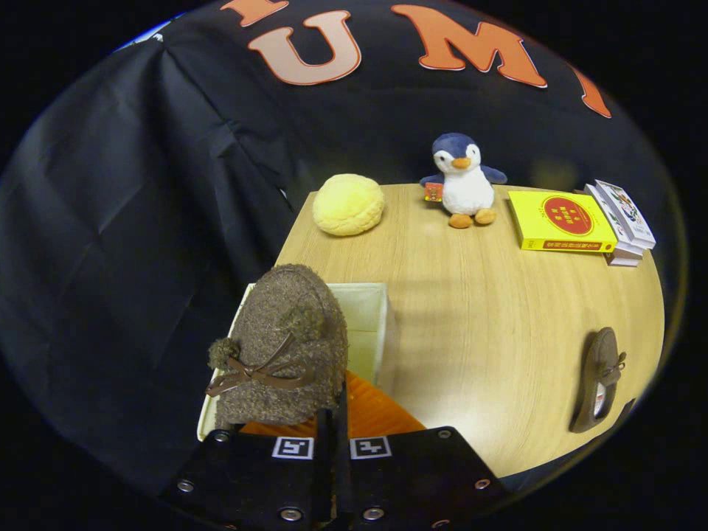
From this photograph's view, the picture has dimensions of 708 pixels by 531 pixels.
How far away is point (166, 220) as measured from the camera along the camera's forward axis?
0.565 m

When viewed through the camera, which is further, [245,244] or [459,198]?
[245,244]

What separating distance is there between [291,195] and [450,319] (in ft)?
2.623

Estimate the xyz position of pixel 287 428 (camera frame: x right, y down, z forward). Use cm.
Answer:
(-2.5, 7.6, 7.4)

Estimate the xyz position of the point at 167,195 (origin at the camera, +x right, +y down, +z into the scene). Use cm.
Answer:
(-56.7, -25.9, 55.7)

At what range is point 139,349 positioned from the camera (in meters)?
0.448

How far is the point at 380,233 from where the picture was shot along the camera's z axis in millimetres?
531

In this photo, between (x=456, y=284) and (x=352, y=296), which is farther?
(x=456, y=284)

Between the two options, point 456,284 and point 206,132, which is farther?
point 206,132

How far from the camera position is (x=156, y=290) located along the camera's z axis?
53.7 cm

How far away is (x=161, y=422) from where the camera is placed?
16.55 inches

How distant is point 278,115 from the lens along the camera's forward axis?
0.621 metres

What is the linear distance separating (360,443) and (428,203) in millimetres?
570

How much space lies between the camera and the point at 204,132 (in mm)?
575

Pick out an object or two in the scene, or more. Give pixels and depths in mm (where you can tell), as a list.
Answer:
- penguin (464, 181): 426 mm
- yellow book (560, 222)
- table (485, 316): 356 mm
- brown shoe (283, 346)
- open white box (368, 313)

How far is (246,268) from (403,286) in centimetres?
73.8

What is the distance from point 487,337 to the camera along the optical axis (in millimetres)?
334

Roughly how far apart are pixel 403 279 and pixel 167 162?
2.616ft
